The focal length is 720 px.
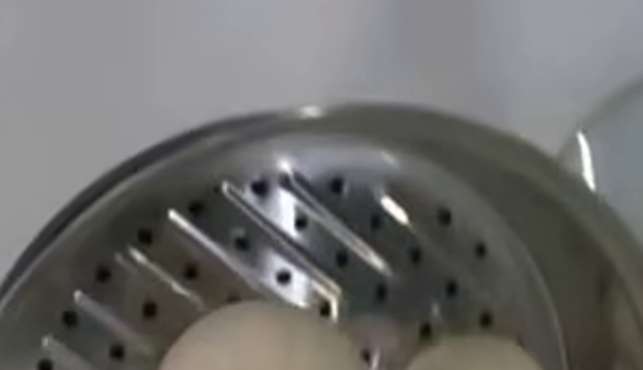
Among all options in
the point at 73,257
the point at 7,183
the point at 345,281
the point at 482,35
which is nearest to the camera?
the point at 73,257

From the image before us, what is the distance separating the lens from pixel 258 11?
1.486 ft

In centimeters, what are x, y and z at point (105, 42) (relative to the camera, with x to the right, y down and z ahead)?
(-12.7, -8.3, 42.4)

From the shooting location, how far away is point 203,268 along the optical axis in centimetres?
30.4

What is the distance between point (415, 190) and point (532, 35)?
9.09 inches

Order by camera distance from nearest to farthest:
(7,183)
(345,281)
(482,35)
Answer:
(345,281), (7,183), (482,35)

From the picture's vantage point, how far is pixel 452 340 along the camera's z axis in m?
0.33

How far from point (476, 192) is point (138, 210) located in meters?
0.15

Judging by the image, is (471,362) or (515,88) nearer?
(471,362)

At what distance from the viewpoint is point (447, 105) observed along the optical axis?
1.634 feet

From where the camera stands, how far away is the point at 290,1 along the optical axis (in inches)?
18.09

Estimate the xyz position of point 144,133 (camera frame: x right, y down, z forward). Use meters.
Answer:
(-0.107, -0.031, 0.434)

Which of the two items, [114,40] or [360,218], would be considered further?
[114,40]

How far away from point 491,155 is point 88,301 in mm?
168

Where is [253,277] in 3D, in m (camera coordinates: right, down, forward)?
(-0.030, 0.041, 0.312)

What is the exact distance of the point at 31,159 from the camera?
41.3 centimetres

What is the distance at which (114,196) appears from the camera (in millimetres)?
283

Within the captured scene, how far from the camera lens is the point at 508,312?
0.35m

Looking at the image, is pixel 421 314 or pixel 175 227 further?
pixel 421 314

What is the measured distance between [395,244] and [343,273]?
28mm

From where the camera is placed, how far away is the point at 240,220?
0.31m

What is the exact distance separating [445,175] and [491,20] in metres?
0.21

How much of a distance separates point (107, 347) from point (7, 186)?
167mm
